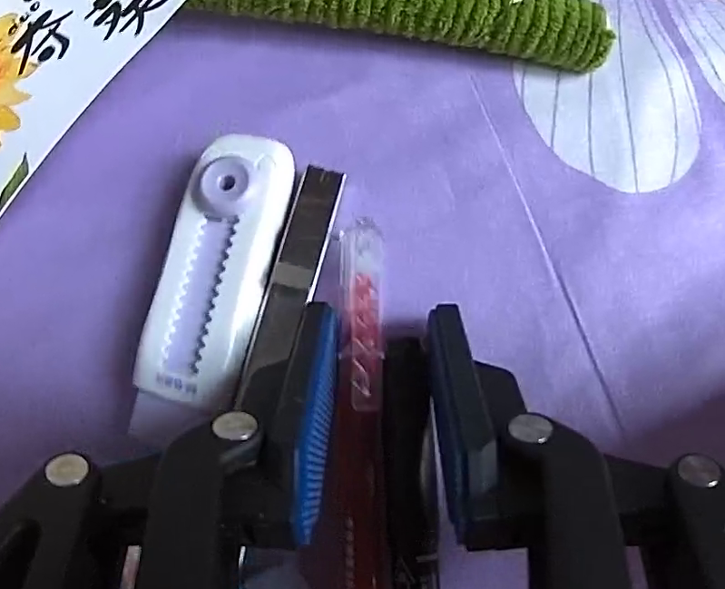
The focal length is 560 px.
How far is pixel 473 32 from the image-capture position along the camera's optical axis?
0.459ft

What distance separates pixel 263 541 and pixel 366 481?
4.6 centimetres

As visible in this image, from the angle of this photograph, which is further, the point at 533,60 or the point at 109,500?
the point at 533,60

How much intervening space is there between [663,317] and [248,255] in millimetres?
106

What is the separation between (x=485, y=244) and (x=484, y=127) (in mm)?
35

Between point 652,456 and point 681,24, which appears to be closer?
point 652,456

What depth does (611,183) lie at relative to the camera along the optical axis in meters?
0.142

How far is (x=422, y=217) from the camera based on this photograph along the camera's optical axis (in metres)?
0.141

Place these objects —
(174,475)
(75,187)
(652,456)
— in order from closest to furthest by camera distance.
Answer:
1. (174,475)
2. (652,456)
3. (75,187)

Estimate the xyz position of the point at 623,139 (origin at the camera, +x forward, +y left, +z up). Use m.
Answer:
(0.145, -0.076, 0.043)

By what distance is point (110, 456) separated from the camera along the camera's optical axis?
0.417 feet

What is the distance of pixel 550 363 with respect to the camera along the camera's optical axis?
0.130 metres

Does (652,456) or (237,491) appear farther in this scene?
(652,456)

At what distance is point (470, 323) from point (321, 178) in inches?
2.03

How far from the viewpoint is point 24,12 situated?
0.128 m

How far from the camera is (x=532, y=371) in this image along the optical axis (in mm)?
130

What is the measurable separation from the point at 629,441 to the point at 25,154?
0.168 m

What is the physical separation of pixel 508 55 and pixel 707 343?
0.337ft

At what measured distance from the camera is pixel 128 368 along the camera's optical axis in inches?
5.22

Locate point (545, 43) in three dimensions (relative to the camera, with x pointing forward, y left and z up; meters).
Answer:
(0.138, -0.052, 0.069)

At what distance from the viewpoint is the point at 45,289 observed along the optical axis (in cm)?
13.8

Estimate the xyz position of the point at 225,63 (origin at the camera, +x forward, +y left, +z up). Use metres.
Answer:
(0.155, 0.043, 0.069)

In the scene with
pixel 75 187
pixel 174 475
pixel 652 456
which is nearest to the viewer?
pixel 174 475
